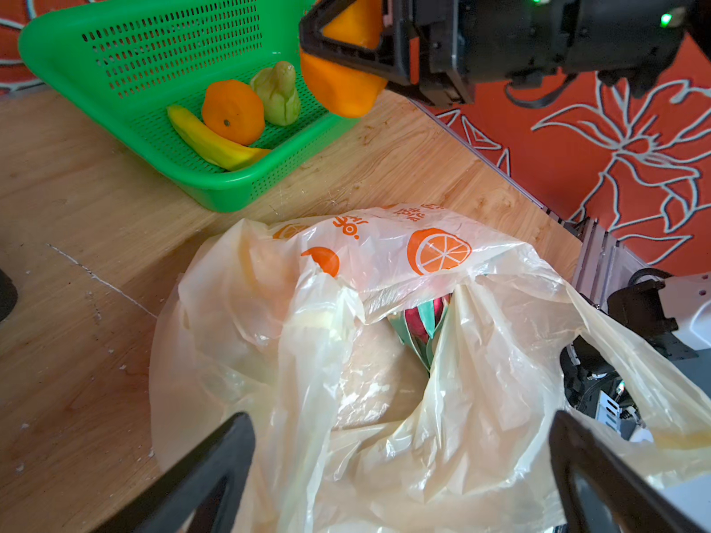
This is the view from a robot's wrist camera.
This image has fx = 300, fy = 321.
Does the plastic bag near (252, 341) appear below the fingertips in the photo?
No.

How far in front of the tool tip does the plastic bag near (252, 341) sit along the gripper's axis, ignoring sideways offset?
Along the gripper's pointing direction, the plastic bag near (252, 341) lies ahead of the fingertips by 115 mm.

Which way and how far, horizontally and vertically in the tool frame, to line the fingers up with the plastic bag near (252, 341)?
The alignment correction needed for the plastic bag near (252, 341) in the tool frame is 109 mm left and 67 mm down.

